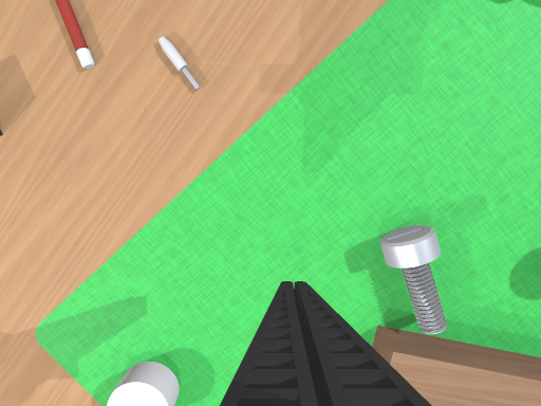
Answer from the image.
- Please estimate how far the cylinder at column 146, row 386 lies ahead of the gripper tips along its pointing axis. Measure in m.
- 0.098m
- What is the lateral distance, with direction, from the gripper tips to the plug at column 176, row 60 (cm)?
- left 7.7cm
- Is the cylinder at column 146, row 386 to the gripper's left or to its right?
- left
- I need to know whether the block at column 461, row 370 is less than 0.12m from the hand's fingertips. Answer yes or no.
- no
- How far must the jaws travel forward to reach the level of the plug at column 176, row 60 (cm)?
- 11.2cm
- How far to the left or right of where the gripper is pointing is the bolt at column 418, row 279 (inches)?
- right 3.7in
